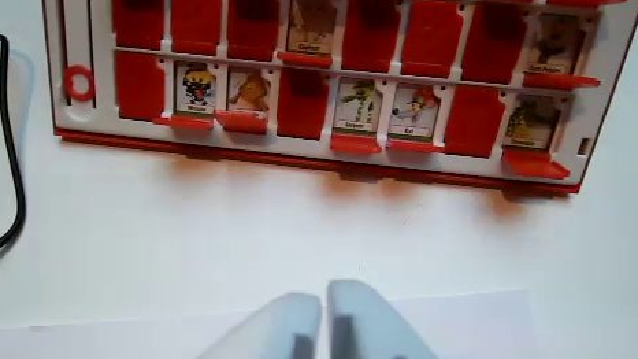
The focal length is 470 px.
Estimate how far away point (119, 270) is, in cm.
26.3
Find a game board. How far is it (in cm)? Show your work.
Location: (332, 158)
Endpoints: (48, 63), (623, 63)
Size in pixels = 623 − 48 = 575 px
Physical size ≈ 30.9 cm
Distance from the camera = focal length × physical size ÷ size in pixels = 470 × 30.9 ÷ 575 = 25.3 cm
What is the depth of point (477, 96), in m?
0.26
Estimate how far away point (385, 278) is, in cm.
25.9
